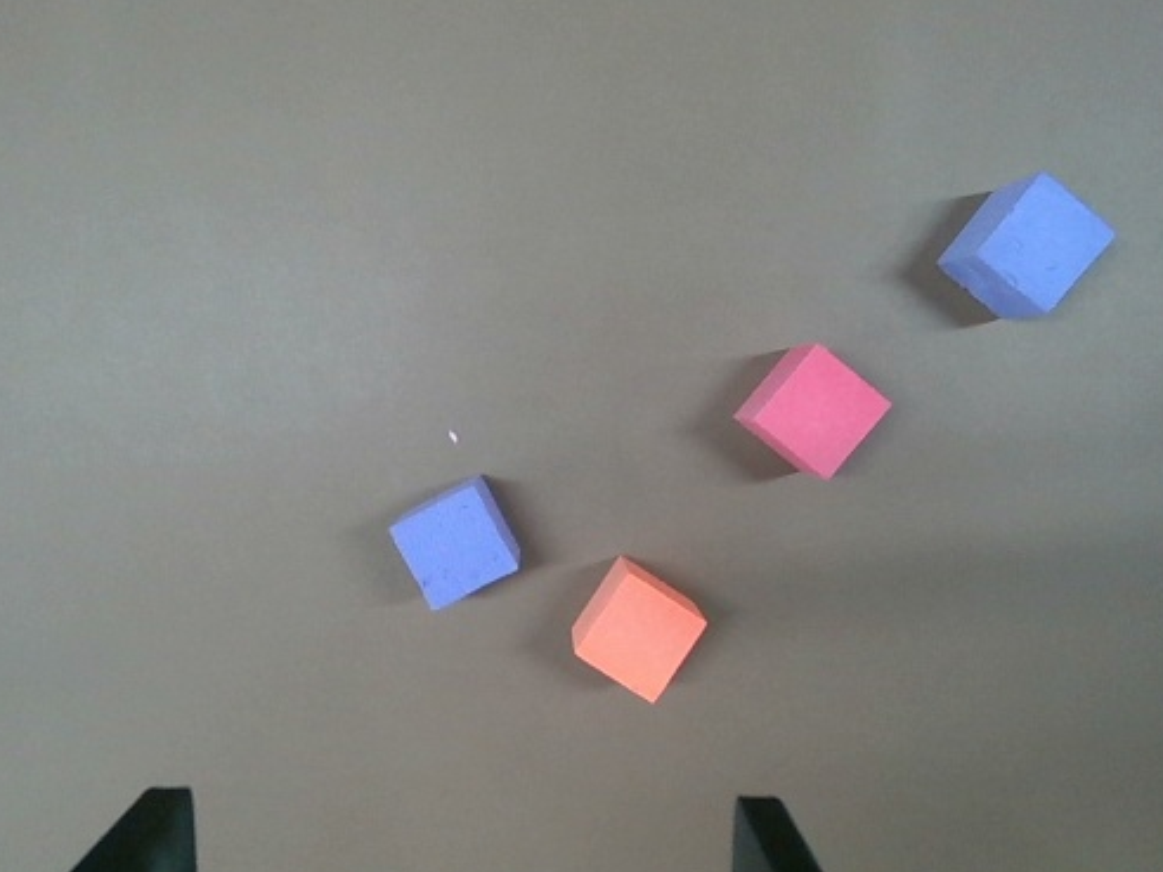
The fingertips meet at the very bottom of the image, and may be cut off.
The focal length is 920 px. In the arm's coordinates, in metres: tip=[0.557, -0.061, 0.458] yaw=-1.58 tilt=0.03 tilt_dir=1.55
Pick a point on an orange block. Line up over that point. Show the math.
Orange block: at (639, 627)
Where the gripper would land: (530, 528)
Offset right in the picture ≈ 0.069 m
Offset up in the picture ≈ -0.056 m
Picture right, in the arm's axes = (cos(yaw), sin(yaw)) = (cos(-1.58), sin(-1.58)) = (-0.009, -1.000)
Picture up, in the arm's axes = (-sin(yaw), cos(yaw)) = (1.000, -0.009)
Move = offset right · picture right + offset up · picture up = 0.069 · (-0.009, -1.000) + (-0.056) · (1.000, -0.009) = (-0.057, -0.068) m
New position = tip + move = (0.557, -0.061) + (-0.057, -0.068) = (0.500, -0.129) m
Length of the move = √((-0.057)² + (-0.068)²) = 0.089 m
Lined up before moving (within 0.02 m)? 0.089 ≥ 0.02, so no
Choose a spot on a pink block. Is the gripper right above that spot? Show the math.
Pink block: at (811, 410)
Where the gripper would land: (530, 528)
Offset right in the picture ≈ 0.173 m
Offset up in the picture ≈ 0.077 m
Picture right, in the arm's axes = (cos(yaw), sin(yaw)) = (cos(-1.58), sin(-1.58)) = (-0.009, -1.000)
Picture up, in the arm's axes = (-sin(yaw), cos(yaw)) = (1.000, -0.009)
Move = offset right · picture right + offset up · picture up = 0.173 · (-0.009, -1.000) + 0.077 · (1.000, -0.009) = (0.075, -0.174) m
New position = tip + move = (0.557, -0.061) + (0.075, -0.174) = (0.632, -0.235) m
Length of the move = √(0.075² + (-0.174)²) = 0.189 m
Lined up (within 0.02 m)? 0.189 ≥ 0.02, so no
